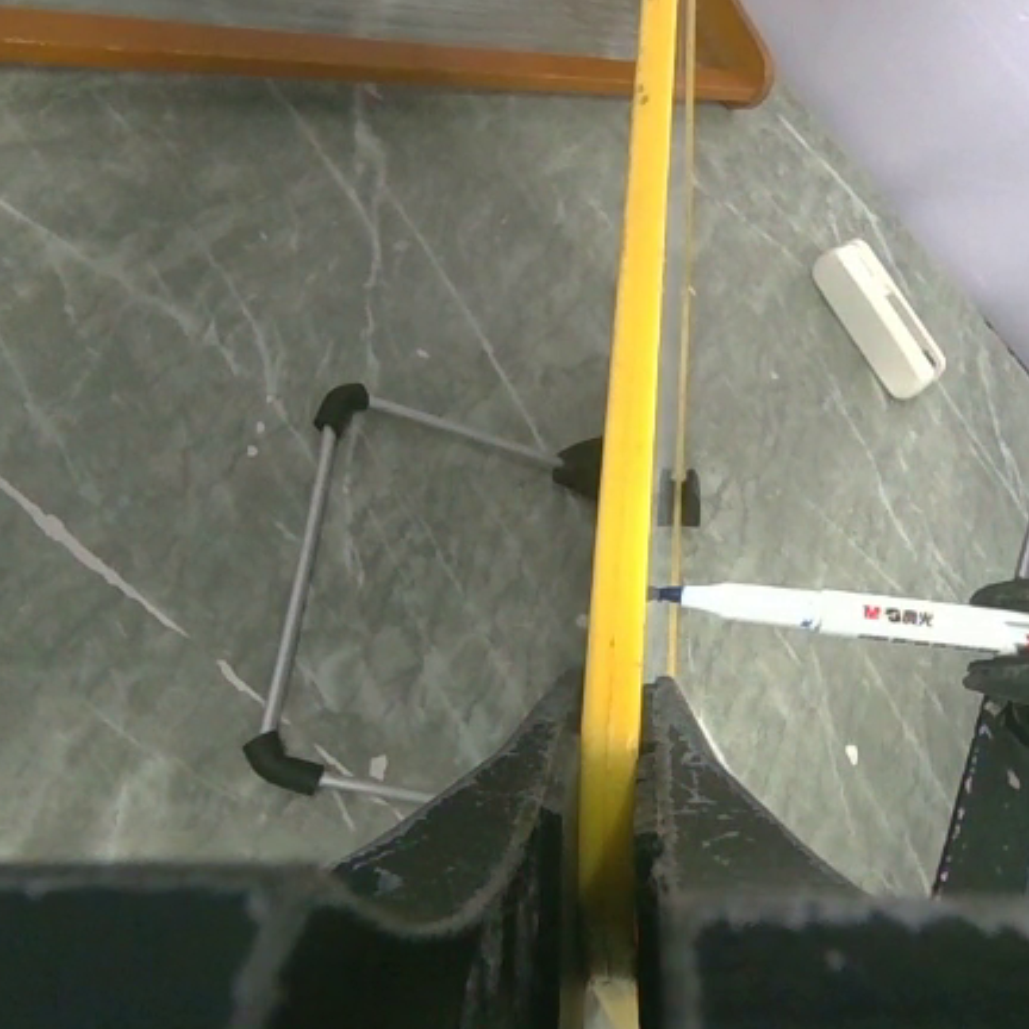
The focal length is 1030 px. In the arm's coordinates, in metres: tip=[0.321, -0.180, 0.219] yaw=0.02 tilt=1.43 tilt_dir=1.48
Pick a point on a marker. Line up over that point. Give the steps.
Marker: at (861, 618)
Where the gripper would land: (208, 916)
Gap right in the image ≈ 0.069 m
Gap up in the image ≈ 0.040 m
Image right, in the arm's axes = (cos(yaw), sin(yaw)) = (cos(0.02), sin(0.02)) = (1.000, 0.020)
Image up, in the arm's axes = (-sin(yaw), cos(yaw)) = (-0.020, 1.000)
Move = gap right × image right + gap up × image up = 0.069 × (1.000, 0.020) + 0.040 × (-0.020, 1.000) = (0.068, 0.041) m
New position = tip + move = (0.321, -0.180) + (0.068, 0.041) = (0.389, -0.139) m
Length of the move = √(0.068² + 0.041²) = 0.079 m
Lined up before the move (within 0.02 m)? 0.079 ≥ 0.02, so no
